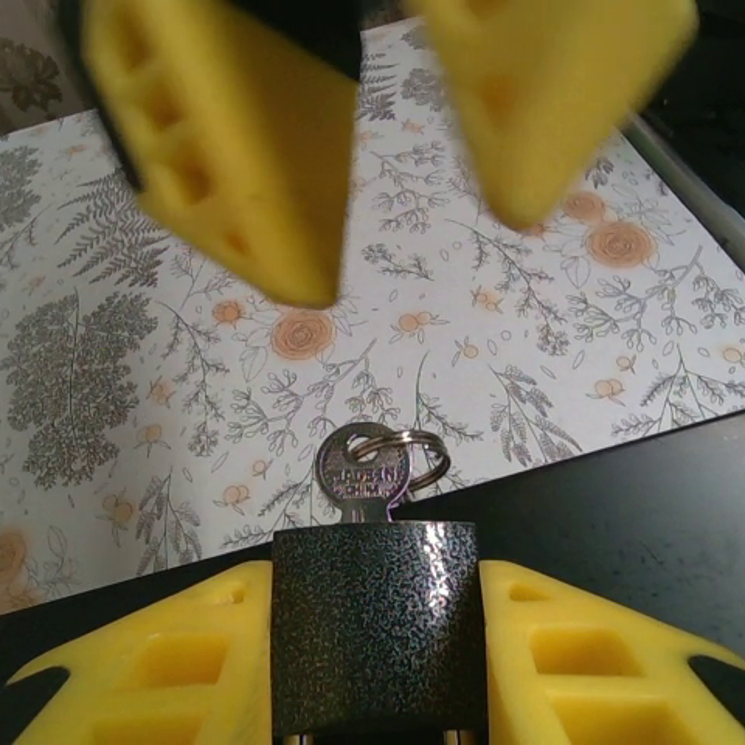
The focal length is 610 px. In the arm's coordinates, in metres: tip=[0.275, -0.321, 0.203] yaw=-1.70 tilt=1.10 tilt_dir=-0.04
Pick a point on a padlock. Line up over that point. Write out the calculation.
Padlock: pixel (376, 629)
Where the gripper would land: (377, 594)
Gap right in the picture: about 0.001 m
Gap up in the picture: about -0.007 m
Picture right, in the arm's axes = (cos(yaw), sin(yaw)) = (cos(-1.70), sin(-1.70)) = (-0.129, -0.992)
Picture up, in the arm's axes = (-sin(yaw), cos(yaw)) = (0.992, -0.129)
Move = gap right * picture right + gap up * picture up = 0.001 * (-0.129, -0.992) + (-0.007) * (0.992, -0.129) = (-0.007, 0.000) m
Target = tip + move = (0.275, -0.321) + (-0.007, 0.000) = (0.268, -0.321) m
Distance to move = sqrt((-0.007)^2 + 0.000^2) = 0.007 m
Lined up to begin with (within 0.02 m)? 0.007 < 0.02, so yes
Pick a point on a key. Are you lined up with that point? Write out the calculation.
Key: pixel (363, 467)
Where the gripper would land: (377, 594)
Gap right in the picture: about -0.002 m
Gap up in the picture: about 0.020 m
Picture right, in the arm's axes = (cos(yaw), sin(yaw)) = (cos(-1.70), sin(-1.70)) = (-0.129, -0.992)
Picture up, in the arm's axes = (-sin(yaw), cos(yaw)) = (0.992, -0.129)
Move = gap right * picture right + gap up * picture up = -0.002 * (-0.129, -0.992) + 0.020 * (0.992, -0.129) = (0.020, -0.001) m
Target = tip + move = (0.275, -0.321) + (0.020, -0.001) = (0.295, -0.322) m
Distance to move = sqrt(0.020^2 + (-0.001)^2) = 0.02002 m
Lined up (within 0.02 m)? 0.02002 >= 0.02, so no
